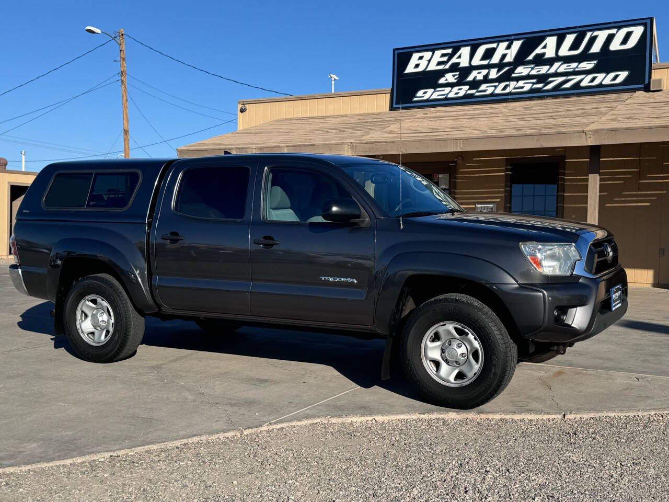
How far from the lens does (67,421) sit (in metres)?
4.96

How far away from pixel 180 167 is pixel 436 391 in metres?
3.16

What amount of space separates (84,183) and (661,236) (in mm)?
11290

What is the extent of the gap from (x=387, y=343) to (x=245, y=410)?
1.17m

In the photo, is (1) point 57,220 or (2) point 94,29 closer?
(1) point 57,220

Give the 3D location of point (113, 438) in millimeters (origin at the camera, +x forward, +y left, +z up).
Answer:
(4574, 1420, -1208)

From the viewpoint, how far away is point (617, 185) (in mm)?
14297

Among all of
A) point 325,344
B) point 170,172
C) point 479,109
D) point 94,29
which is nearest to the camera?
point 170,172

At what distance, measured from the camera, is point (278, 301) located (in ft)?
19.4

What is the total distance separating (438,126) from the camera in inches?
553

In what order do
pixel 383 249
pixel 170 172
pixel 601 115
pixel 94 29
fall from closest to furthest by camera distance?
pixel 383 249 → pixel 170 172 → pixel 601 115 → pixel 94 29

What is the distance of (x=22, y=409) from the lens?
5254mm

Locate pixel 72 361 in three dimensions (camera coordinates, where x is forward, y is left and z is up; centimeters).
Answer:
(695, 255, -107)

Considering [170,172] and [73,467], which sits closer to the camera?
[73,467]

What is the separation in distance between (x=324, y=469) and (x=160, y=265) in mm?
3027

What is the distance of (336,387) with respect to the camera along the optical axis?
19.4 ft

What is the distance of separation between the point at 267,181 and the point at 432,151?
7244 millimetres

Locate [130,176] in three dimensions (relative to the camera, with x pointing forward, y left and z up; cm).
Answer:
(681, 195, 71)

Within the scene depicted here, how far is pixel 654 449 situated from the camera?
4.35 metres

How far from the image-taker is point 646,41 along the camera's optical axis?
1359cm

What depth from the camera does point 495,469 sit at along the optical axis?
4.04 m

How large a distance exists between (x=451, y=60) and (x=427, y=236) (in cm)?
1135

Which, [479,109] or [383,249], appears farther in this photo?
[479,109]
